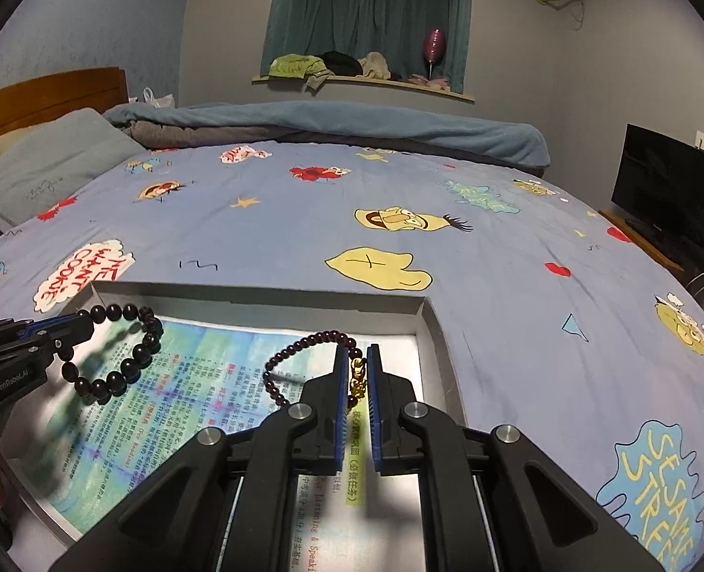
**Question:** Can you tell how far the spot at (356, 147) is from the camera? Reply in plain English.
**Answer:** Estimated at 88.2 centimeters.

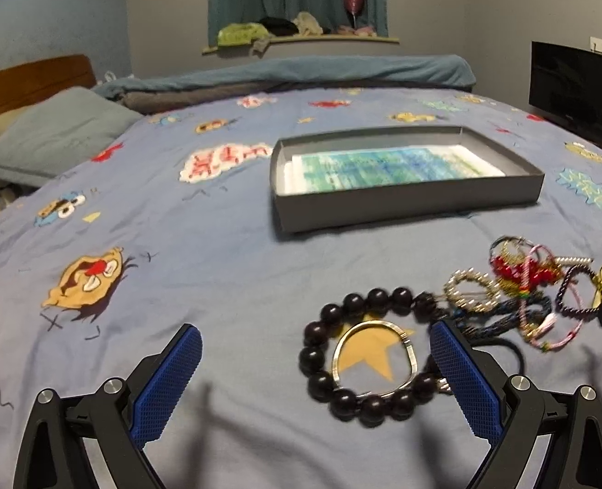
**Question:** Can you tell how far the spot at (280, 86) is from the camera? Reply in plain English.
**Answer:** Estimated at 107.8 centimeters.

